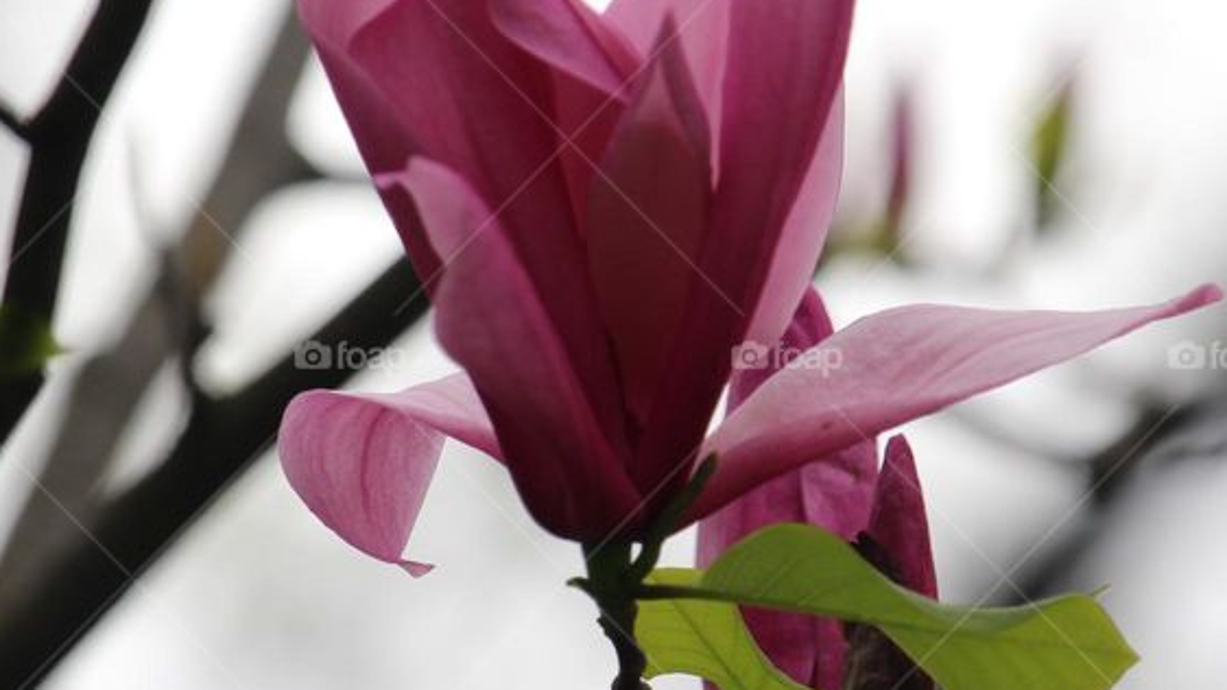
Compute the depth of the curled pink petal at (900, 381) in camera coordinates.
15.4in
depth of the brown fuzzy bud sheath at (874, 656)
17.3in
